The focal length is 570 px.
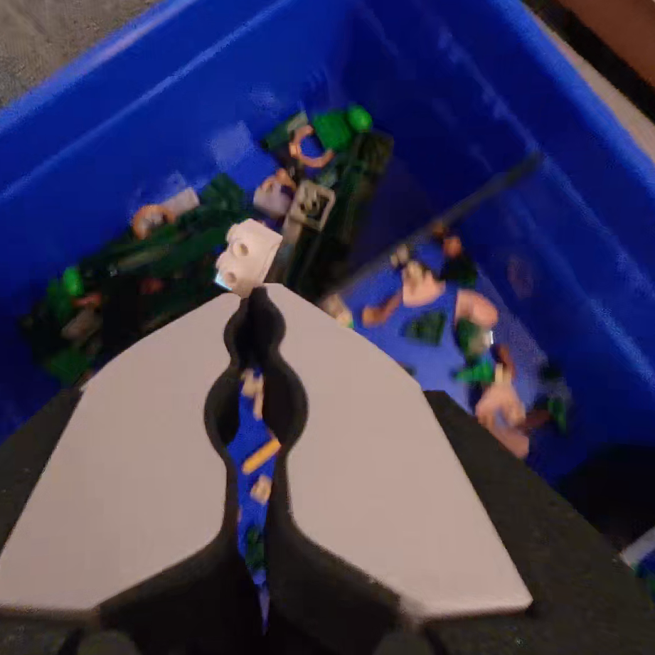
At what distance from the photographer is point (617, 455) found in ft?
0.81

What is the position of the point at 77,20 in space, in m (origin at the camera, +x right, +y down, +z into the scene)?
(-0.433, -0.521, 0.946)

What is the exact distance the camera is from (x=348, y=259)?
0.843 ft

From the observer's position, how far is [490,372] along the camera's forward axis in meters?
0.26

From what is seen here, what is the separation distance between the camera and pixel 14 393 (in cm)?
20.9

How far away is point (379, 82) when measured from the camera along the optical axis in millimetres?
240

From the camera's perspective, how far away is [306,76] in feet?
0.80

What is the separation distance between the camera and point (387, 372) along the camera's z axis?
3.97 inches

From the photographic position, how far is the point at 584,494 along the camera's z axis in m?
0.24

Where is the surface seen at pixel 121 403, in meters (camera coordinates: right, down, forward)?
(-0.033, 0.012, 0.088)

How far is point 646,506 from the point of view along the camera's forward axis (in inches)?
7.98

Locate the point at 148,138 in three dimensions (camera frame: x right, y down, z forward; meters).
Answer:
(-0.067, -0.069, 0.205)
